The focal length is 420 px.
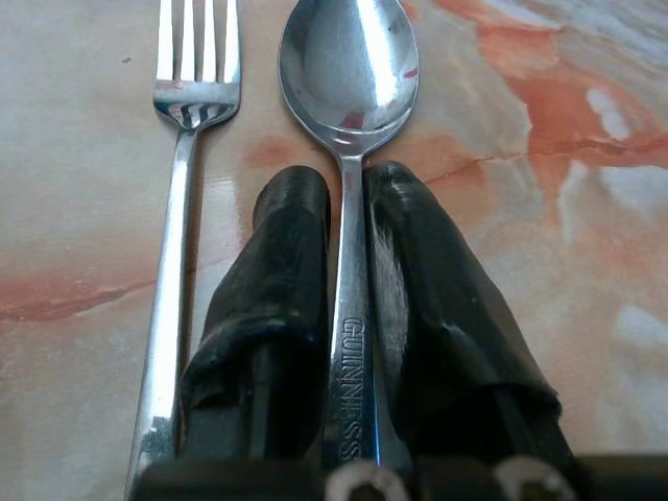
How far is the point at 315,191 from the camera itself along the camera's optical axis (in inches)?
3.29

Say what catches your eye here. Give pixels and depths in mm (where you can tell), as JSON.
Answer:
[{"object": "spoon", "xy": [350, 78], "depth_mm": 116}, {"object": "fork", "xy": [186, 157]}]

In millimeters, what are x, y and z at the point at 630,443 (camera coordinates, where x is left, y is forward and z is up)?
(-65, 89, -43)

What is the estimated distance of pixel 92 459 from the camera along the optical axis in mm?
75

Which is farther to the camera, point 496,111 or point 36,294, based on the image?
point 496,111

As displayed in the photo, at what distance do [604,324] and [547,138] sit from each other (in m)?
0.06

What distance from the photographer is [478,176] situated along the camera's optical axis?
121 millimetres

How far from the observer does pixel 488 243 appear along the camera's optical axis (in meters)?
0.11

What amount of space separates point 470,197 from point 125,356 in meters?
0.10

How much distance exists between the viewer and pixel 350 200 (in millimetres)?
100

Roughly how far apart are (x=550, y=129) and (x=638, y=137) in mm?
29

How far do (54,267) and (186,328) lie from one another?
0.04m

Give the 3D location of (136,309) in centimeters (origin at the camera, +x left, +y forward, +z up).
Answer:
(4.2, 9.0, -1.4)

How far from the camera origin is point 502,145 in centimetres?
12.6

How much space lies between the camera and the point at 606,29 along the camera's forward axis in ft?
0.54

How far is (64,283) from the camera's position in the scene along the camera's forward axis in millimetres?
90

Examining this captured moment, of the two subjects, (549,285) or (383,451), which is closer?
(383,451)

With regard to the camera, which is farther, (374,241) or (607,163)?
(607,163)
